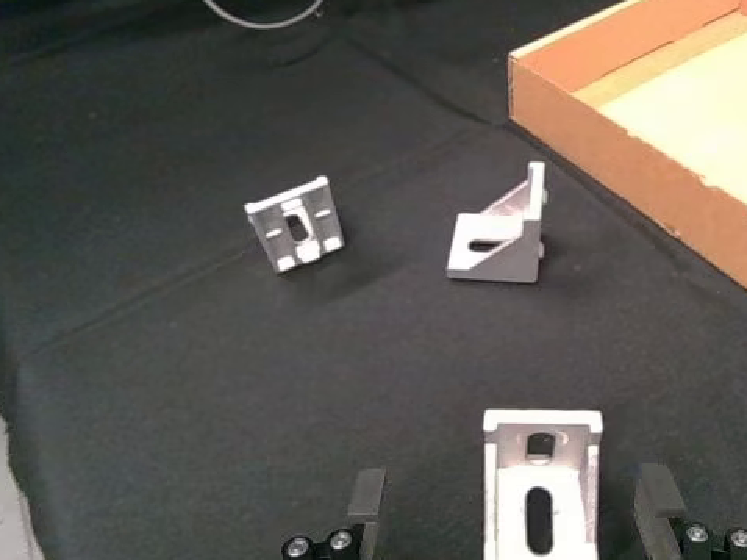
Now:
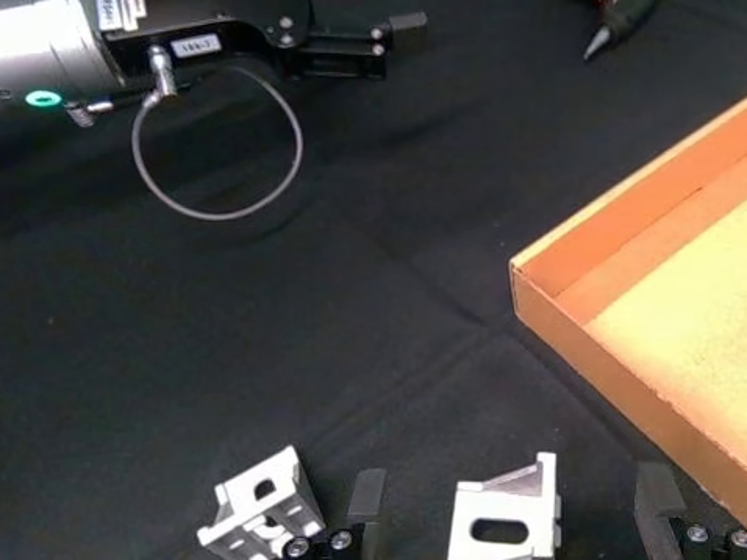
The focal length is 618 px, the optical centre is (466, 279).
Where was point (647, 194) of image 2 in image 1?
[628, 28]
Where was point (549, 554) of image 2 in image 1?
[540, 215]
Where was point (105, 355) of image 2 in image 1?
[145, 138]
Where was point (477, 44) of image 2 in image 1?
out of view
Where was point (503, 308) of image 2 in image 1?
[503, 115]
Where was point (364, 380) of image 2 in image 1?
[379, 157]
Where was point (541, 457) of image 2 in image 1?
[532, 166]
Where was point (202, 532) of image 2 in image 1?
[250, 204]
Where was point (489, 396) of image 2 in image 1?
[488, 168]
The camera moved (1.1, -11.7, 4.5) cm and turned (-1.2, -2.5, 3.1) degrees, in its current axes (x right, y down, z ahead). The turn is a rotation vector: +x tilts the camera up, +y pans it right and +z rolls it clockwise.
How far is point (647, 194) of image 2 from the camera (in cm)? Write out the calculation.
Same point in image 1: (628, 28)
Lens distortion: small
With the camera's turn undone = (628, 28) rotated by (1.2, 2.5, -3.1) degrees = (644, 0)
Shift in y = 0 − 194 = -194 px
Pixels from centre = 0 − 279 = -279 px
Depth = (focal length × move down − pixels from centre × move ahead) / shift = (618 × (-11.7) − (-279) × 4.5) / (-194) = (-7230.6 − (-1255.5)) / (-194) = -5975.1 / (-194) = 30.8 cm
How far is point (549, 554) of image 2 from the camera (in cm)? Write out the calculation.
Same point in image 1: (540, 215)
Lens distortion: small
With the camera's turn undone = (540, 215) rotated by (1.2, 2.5, -3.1) degrees = (564, 197)
Shift in y = 197 − 554 = -357 px
Pixels from centre = 197 − 279 = -82 px
Depth = (focal length × move down − pixels from centre × move ahead) / shift = (618 × (-11.7) − (-82) × 4.5) / (-357) = (-7230.6 − (-369)) / (-357) = -6861.6 / (-357) = 19.2 cm
